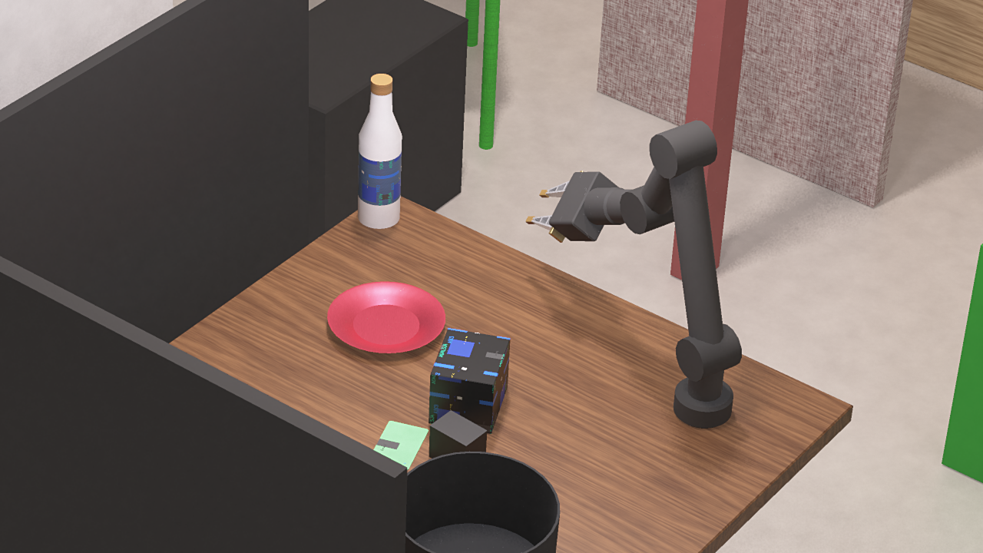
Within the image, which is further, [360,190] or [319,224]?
[319,224]

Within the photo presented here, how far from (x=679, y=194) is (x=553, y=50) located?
227.9 centimetres

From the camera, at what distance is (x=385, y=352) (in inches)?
145.25

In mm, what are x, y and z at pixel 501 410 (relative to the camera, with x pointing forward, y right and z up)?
(3628, 14, -175)

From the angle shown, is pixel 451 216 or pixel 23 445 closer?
pixel 23 445

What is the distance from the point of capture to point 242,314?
3771mm

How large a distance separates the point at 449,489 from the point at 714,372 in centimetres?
39.9

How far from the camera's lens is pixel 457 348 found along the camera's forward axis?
3597 mm

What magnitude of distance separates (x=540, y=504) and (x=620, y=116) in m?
2.26

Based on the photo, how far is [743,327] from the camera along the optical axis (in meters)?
5.00

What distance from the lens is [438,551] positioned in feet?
11.14

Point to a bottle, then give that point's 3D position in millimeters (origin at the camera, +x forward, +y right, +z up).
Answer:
(379, 160), at (3875, -156, 162)

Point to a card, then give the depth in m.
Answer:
(401, 442), 3.566 m

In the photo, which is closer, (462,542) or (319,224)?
(462,542)

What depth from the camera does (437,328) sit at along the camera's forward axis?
147.19 inches

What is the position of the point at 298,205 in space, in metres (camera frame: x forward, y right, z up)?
(4.142, -0.288, 0.106)

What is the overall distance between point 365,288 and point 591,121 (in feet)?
5.87

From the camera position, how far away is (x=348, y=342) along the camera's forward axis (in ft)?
12.15

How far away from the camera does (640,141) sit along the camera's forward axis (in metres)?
5.47
